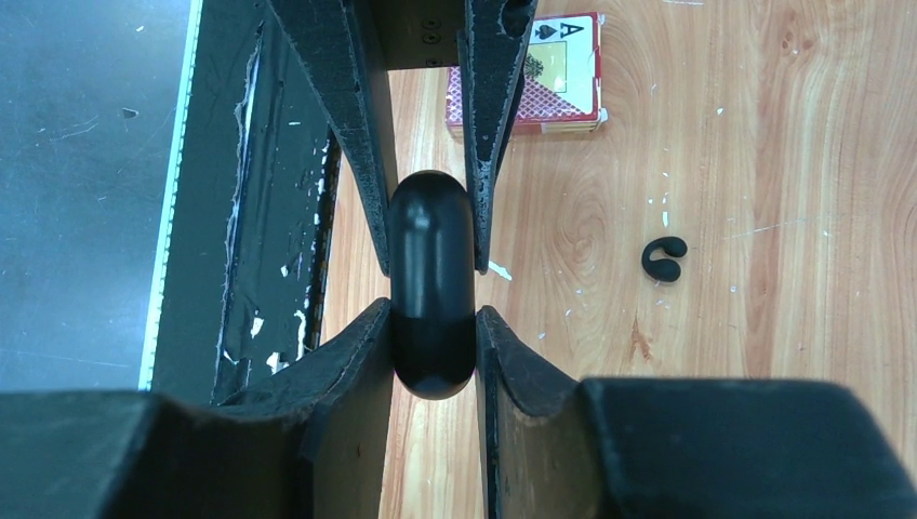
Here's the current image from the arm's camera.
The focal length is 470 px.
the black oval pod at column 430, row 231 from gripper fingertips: 4 centimeters
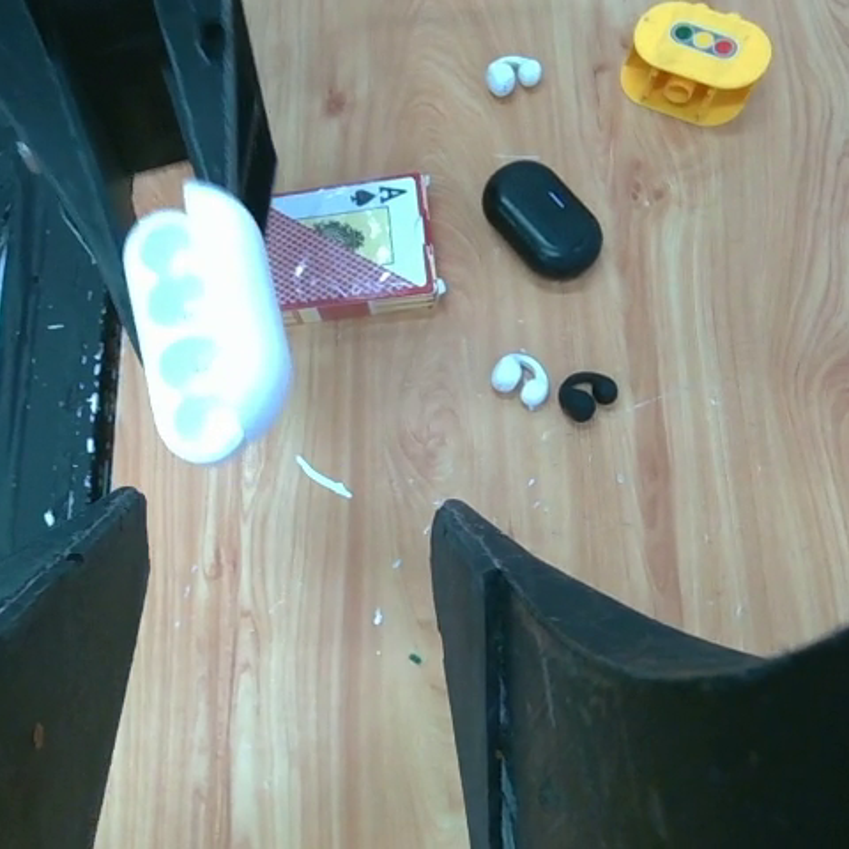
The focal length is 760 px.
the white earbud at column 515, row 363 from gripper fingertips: 24 centimeters
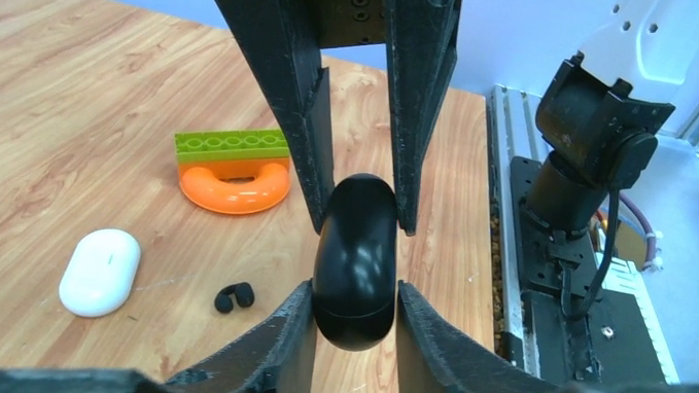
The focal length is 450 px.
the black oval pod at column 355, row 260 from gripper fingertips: 3 centimeters
